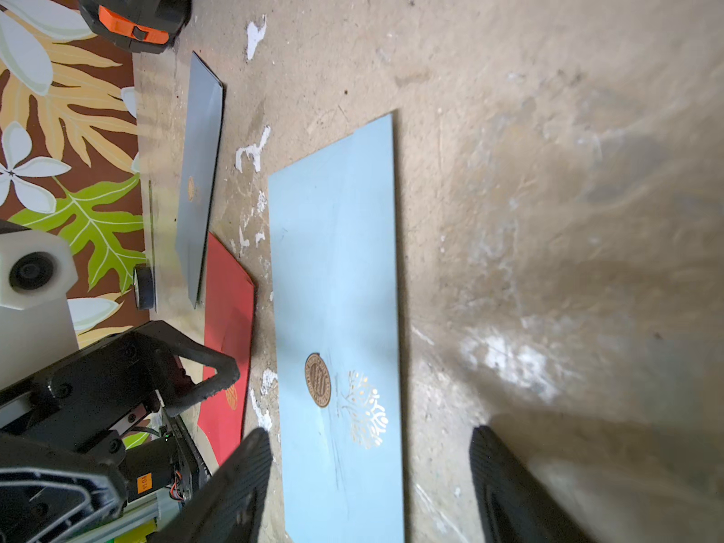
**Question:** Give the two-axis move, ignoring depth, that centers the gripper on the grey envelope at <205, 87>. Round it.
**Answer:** The move is 15 centimetres left and 10 centimetres up.

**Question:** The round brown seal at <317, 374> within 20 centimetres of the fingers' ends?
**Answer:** yes

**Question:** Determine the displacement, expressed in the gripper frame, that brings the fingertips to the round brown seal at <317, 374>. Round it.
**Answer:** The hand-frame displacement from the fingertips to the round brown seal at <317, 374> is 3 centimetres left, 3 centimetres down and 6 centimetres forward.

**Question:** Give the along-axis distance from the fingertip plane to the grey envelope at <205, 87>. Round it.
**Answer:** Approx. 25 centimetres.

